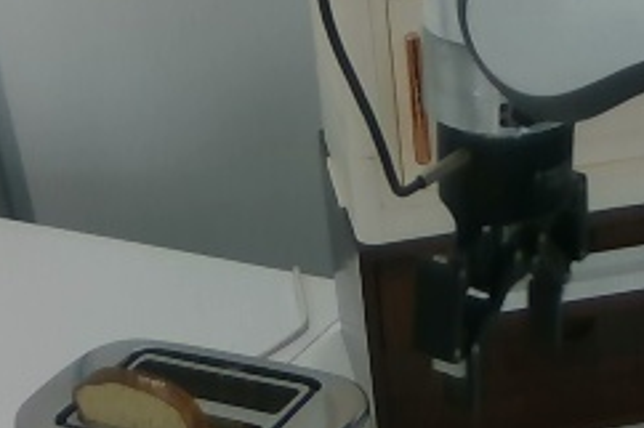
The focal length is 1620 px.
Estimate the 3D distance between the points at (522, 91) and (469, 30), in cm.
3.5
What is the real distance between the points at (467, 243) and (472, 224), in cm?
1.4
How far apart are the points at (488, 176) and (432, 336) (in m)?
0.095
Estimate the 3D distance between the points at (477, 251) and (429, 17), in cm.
12.9
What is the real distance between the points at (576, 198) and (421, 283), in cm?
12.8
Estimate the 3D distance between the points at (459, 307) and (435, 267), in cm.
2.6
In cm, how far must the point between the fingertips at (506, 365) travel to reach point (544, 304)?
4.7
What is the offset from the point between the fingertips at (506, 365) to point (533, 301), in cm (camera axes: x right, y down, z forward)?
1.8, -3.9, 2.0
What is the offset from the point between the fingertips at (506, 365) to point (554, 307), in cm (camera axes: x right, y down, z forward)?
3.0, -3.6, 1.2
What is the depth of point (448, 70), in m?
0.829
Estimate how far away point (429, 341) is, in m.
0.894
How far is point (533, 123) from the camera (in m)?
0.834
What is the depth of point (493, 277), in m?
0.900
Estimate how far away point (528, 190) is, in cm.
86.2
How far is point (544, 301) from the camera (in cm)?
98.2
